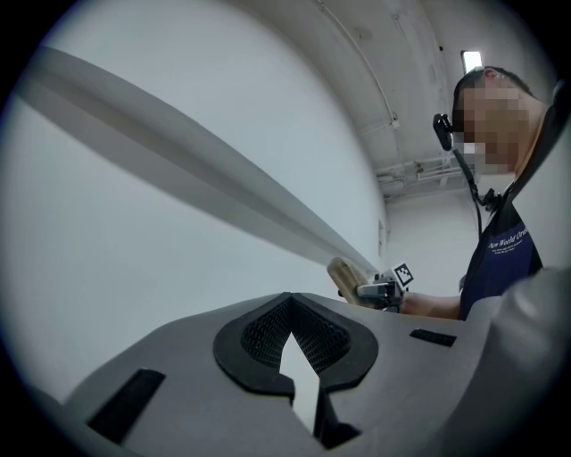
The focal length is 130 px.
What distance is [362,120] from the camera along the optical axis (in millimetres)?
1418

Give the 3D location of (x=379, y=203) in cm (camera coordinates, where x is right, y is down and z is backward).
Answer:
(158.2, -40.8, -205.7)

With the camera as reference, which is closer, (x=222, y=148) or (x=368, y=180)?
(x=222, y=148)

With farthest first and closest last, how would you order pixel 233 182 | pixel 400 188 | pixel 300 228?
pixel 400 188, pixel 300 228, pixel 233 182

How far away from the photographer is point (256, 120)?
0.400m

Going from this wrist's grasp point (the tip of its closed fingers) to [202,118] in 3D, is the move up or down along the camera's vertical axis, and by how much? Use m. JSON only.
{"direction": "up", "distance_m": 0.351}

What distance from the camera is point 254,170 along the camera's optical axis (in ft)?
1.410

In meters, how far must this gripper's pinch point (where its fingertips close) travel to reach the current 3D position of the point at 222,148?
0.439

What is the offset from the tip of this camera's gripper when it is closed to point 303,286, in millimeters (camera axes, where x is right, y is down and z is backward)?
(90, 315, -693)

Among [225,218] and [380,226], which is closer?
[225,218]

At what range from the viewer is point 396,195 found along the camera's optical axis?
8.033 ft

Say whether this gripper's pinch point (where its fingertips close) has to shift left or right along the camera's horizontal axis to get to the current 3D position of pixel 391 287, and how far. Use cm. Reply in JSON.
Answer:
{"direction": "right", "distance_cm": 26.6}

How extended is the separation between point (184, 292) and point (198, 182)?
1.291 feet

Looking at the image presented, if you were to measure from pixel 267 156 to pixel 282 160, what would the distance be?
0.246 ft

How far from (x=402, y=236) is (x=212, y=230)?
3145mm

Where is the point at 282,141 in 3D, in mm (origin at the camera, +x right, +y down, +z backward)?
(-23, -347, -489)

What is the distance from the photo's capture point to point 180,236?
1.252 ft

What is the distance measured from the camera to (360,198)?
1.200m

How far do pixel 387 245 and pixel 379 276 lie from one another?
270.2 centimetres

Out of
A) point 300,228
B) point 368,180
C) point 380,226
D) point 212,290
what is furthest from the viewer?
point 380,226

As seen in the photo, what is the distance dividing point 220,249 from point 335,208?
2.148 ft

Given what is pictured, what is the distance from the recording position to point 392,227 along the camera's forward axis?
244.3 centimetres

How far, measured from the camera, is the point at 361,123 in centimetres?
145.9

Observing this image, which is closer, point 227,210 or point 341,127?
point 227,210

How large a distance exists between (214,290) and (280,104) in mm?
841

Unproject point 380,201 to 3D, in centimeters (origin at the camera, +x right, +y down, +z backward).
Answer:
(170.6, -48.6, -218.6)

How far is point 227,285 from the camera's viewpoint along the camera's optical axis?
1.576 ft
